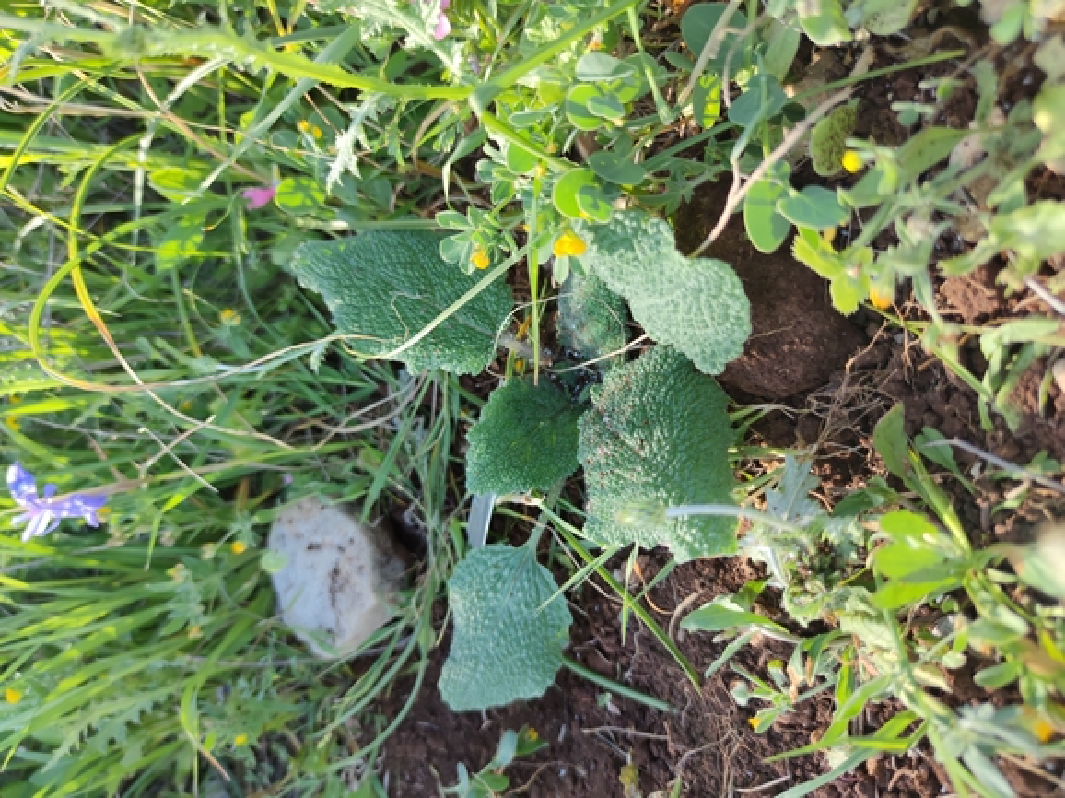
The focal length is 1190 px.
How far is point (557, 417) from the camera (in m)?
0.43
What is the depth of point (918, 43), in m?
0.35
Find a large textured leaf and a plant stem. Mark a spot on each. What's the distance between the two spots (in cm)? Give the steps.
Large textured leaf: at (404, 299), depth ~ 43.5 cm
Plant stem: at (616, 686), depth ~ 44.6 cm
Gap in the image plane ~ 16.5 cm
Depth gap = 44.6 - 43.5 = 1.1 cm
Straight-line distance = sqrt(gap in the image plane**2 + depth gap**2) = sqrt(16.5**2 + 1.1**2) = 16.5 cm
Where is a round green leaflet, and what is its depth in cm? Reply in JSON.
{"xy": [767, 212], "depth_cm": 34.1}
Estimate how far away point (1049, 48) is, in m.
0.32
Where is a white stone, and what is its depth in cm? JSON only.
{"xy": [332, 575], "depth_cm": 51.4}
